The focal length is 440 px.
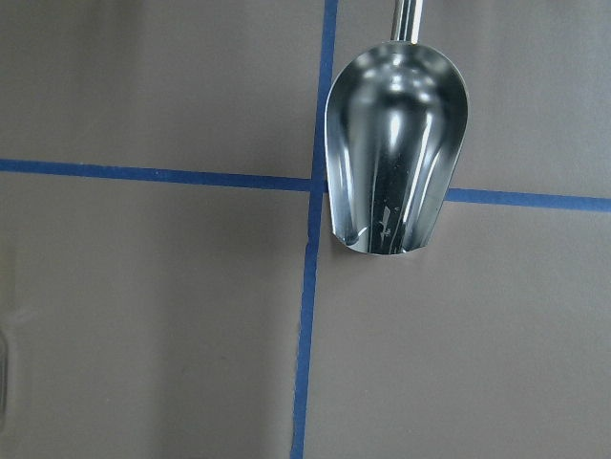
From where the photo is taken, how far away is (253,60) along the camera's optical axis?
1.138ft

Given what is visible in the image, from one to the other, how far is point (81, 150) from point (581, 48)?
39.7 centimetres

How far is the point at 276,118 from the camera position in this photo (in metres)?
0.34

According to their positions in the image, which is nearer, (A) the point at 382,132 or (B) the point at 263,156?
(A) the point at 382,132

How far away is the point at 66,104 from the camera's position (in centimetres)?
35.4

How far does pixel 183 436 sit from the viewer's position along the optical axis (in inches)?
13.54

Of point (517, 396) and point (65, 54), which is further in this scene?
point (65, 54)

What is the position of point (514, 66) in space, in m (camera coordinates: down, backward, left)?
(-0.123, -0.337, -0.158)

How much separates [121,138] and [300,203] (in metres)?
0.15

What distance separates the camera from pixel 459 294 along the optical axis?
13.22 inches

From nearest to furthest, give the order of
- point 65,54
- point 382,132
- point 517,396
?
point 382,132
point 517,396
point 65,54

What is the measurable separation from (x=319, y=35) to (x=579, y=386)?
33.2 centimetres

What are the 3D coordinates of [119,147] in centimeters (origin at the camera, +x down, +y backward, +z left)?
(-6.4, -35.1, 14.8)

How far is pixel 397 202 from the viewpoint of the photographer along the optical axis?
317 mm

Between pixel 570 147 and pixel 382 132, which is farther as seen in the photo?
pixel 570 147

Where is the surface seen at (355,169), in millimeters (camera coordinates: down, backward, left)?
(-42, -319, -35)

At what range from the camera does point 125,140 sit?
351 mm

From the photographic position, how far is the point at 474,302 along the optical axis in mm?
335

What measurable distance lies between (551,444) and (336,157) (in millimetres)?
268

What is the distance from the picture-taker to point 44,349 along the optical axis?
1.149 ft

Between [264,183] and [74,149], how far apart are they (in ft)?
0.51

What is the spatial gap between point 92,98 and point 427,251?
0.954 ft

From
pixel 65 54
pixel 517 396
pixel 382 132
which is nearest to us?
pixel 382 132
